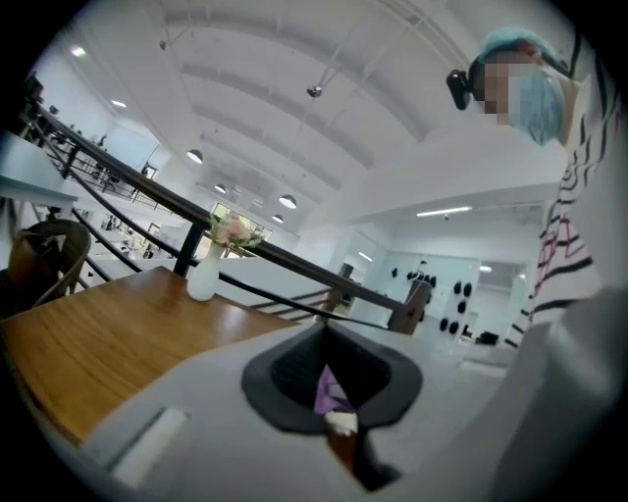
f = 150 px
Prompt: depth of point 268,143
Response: 4.09 m

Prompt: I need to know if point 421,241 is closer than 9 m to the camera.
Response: yep

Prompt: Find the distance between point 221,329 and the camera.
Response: 0.49 m

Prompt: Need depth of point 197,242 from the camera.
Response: 0.78 m

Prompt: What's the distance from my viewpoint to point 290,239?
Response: 6.32 m

